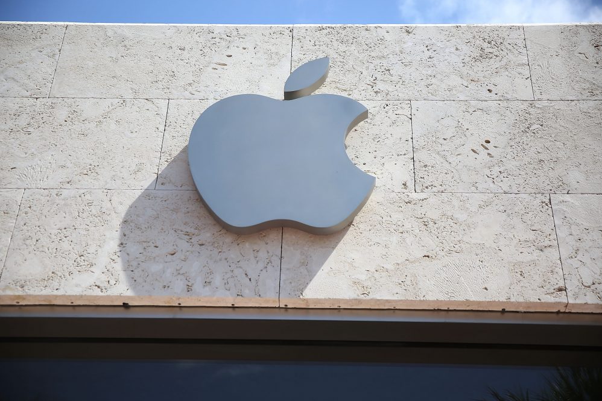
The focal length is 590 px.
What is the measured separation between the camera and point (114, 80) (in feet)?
16.4

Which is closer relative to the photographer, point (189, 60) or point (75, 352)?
point (75, 352)

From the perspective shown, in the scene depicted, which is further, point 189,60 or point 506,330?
point 189,60

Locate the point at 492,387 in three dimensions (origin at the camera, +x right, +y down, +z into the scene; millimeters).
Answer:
(1258, 1229, 3891)

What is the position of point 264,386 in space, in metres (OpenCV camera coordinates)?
(-0.24, 1.22, 3.89)

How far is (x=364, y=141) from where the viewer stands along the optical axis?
455 centimetres

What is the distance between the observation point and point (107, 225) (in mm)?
4249

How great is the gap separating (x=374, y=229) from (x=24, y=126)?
293cm

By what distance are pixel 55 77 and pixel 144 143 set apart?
1.13 m

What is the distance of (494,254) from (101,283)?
2.68 meters

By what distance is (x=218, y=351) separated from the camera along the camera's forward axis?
4.04 meters

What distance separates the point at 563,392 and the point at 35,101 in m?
4.55

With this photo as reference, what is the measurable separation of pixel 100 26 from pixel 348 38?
87.4 inches

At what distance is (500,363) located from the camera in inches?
156

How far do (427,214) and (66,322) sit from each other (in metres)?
2.61

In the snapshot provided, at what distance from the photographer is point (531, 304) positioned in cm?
384

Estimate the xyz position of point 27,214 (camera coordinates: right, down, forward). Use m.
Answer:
(-2.00, 0.10, 4.33)

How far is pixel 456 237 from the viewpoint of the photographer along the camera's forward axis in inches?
163

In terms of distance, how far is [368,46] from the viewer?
5.08m

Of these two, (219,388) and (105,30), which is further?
(105,30)

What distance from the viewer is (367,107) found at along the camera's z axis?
4.69m
